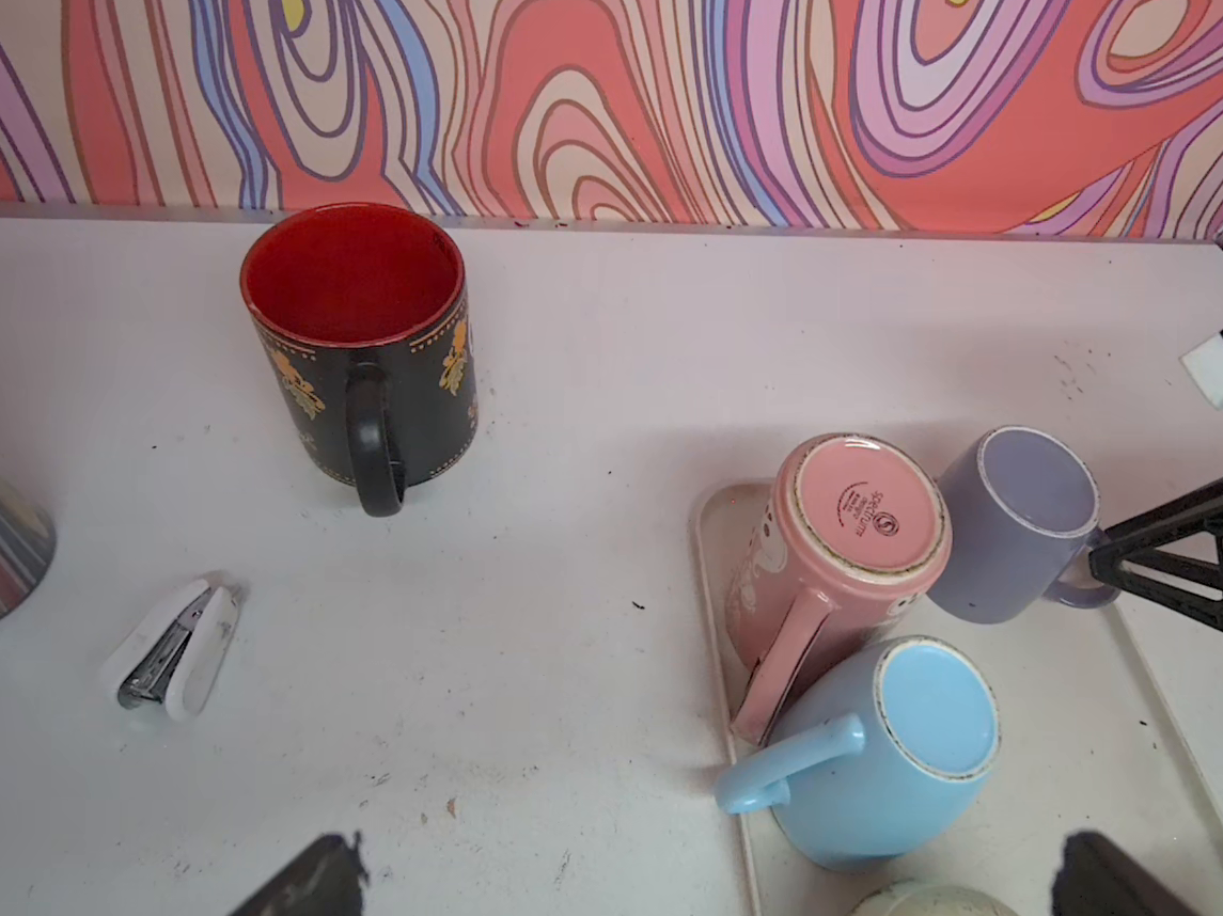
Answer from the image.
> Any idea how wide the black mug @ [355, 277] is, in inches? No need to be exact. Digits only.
4
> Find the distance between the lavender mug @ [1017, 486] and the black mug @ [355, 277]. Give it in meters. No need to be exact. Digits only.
0.40
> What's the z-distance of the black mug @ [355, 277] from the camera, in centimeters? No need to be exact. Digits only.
41
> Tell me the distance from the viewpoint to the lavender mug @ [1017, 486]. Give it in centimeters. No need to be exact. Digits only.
41
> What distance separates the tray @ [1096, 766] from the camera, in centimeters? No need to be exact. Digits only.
41
